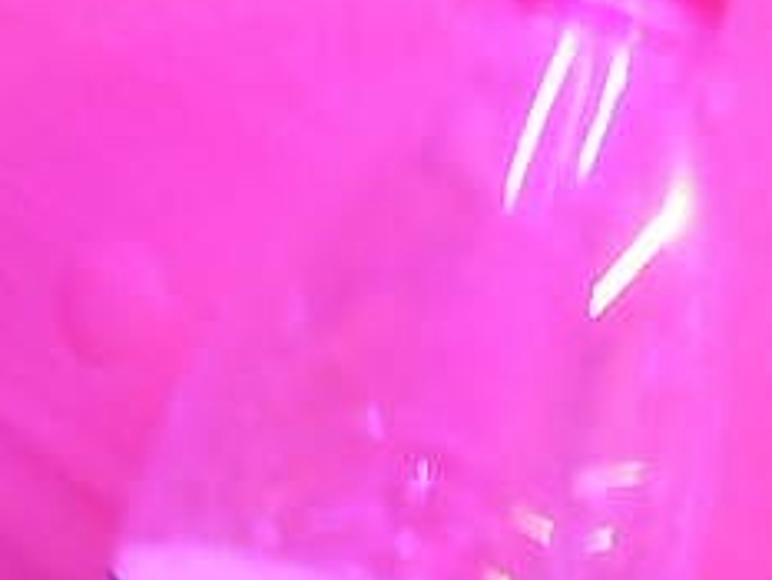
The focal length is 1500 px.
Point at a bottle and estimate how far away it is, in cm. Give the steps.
Pixel: (332, 502)
Opposite edges: (195, 367), (696, 528)
Apparent size = √((696 − 195)² + (528 − 367)²) = 526 px
Real size ≈ 7.4 cm
Depth = focal length × real size / apparent size = 1500 × 7.4 / 526 = 21.1 cm
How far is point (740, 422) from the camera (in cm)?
20.9
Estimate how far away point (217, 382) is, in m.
0.21
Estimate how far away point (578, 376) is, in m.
0.21
